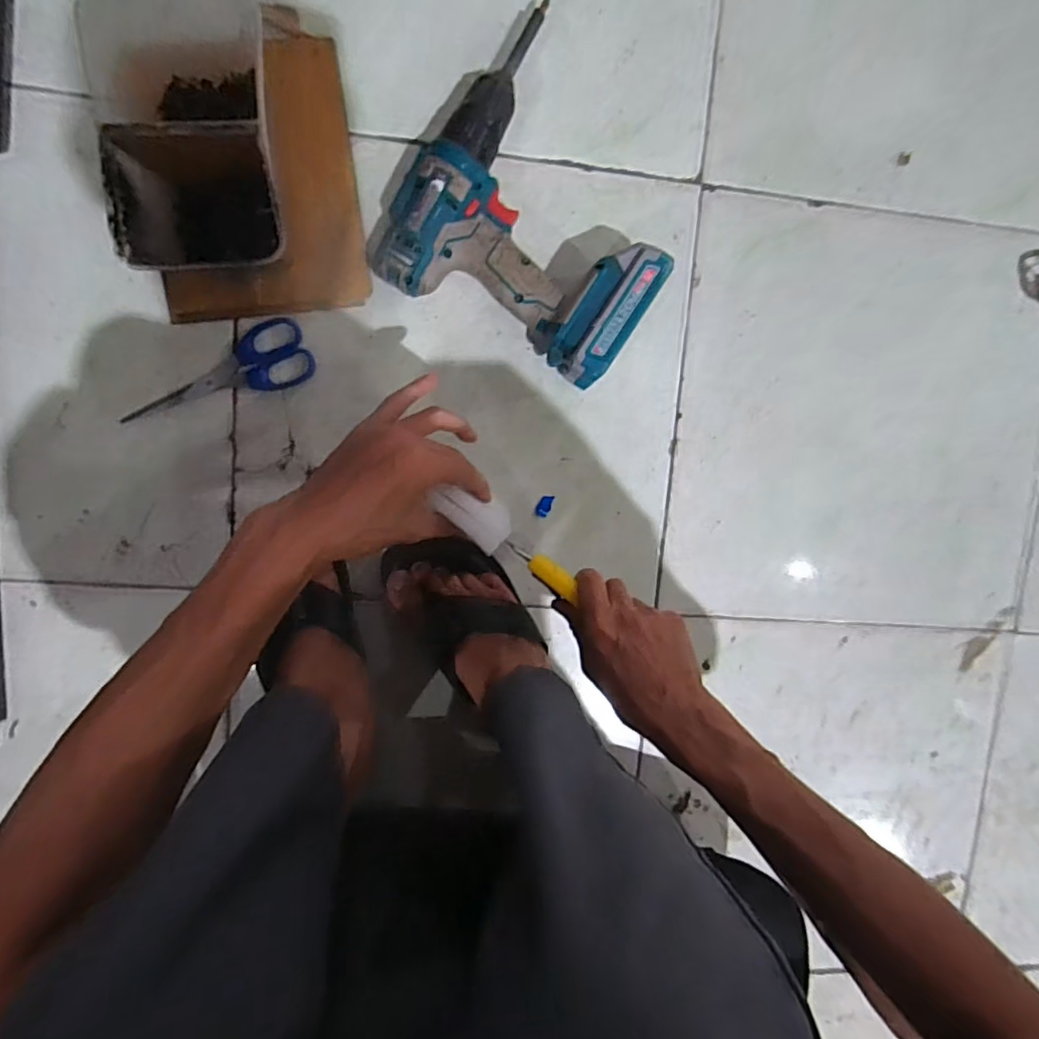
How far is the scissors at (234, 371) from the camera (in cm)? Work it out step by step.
Edges: (120, 420), (315, 371)
Real size parallel to the image plane: about 17.3 cm
Apparent size = sqrt((315 - 120)^2 + (420 - 371)^2) = 201 px
Focal length: about 560 px
Depth = focal length * real size / apparent size = 560 * 17.3 / 201 = 48.2 cm
